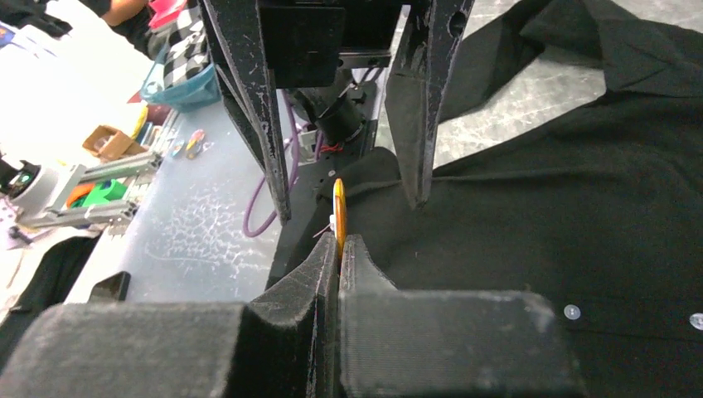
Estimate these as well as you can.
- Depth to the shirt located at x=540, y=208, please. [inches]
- Approx. 13.8 in
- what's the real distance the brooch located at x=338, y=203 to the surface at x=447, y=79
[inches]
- Approx. 2.8 in
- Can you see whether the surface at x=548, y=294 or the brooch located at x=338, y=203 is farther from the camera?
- The surface at x=548, y=294
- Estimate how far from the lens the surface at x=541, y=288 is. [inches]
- Approx. 12.7 in
